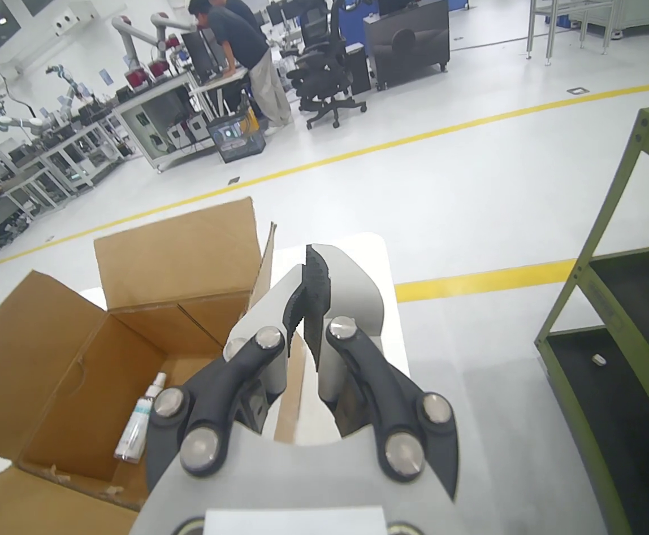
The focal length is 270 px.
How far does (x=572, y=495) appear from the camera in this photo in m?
0.64

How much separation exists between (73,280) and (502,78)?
4.23 meters

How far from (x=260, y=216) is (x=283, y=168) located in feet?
2.19

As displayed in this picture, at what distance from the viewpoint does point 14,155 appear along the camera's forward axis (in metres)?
3.66

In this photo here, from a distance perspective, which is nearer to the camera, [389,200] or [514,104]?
[389,200]

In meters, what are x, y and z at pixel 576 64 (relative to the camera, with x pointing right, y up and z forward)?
(2.207, 1.764, 2.203)

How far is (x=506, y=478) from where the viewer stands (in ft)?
2.32

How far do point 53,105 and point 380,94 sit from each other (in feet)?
18.32

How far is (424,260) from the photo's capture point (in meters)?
1.29

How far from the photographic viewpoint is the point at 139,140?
319.4 centimetres

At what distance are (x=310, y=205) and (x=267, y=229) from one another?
33.2 cm

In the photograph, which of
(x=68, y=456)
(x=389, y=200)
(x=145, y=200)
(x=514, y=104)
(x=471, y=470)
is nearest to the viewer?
(x=68, y=456)

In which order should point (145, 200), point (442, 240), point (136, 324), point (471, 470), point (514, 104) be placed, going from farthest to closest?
point (145, 200) → point (514, 104) → point (442, 240) → point (471, 470) → point (136, 324)

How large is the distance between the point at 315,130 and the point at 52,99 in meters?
5.09

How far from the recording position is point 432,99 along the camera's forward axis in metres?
2.46

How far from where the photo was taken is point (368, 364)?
7.8 centimetres

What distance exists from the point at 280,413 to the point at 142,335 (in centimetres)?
31.5

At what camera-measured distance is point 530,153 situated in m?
1.58

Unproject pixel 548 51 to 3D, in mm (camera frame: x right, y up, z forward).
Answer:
(1923, 1847, 2179)

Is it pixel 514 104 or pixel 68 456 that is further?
pixel 514 104

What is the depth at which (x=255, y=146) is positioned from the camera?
280.7cm

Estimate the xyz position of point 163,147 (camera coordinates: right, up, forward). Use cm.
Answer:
(-209.9, 155.5, 332.3)

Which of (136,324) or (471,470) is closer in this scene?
(136,324)
